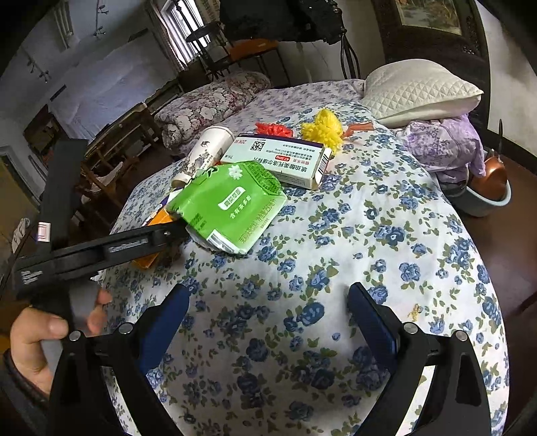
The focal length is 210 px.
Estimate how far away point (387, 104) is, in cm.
36.4
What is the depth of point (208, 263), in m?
0.175
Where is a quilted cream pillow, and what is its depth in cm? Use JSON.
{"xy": [403, 91], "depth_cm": 32.5}
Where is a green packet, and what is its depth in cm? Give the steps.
Position in the image: (230, 203)
Endpoints: (199, 174), (261, 234)
Span in pixels = sqrt((261 - 199)^2 + (234 - 174)^2) = 86 px
Actual span ≈ 6.8 cm
Distance = focal length * actual span / span in pixels = 210 * 6.8 / 86 = 16.6 cm
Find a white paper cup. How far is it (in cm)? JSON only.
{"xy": [215, 140], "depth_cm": 22.4}
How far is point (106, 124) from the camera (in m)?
1.806
